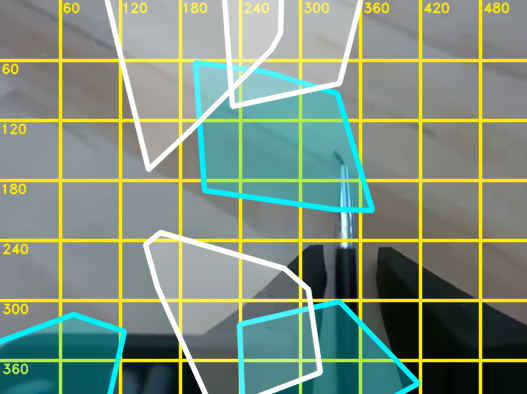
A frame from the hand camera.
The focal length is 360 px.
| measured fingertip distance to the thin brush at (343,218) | 1.3 cm |
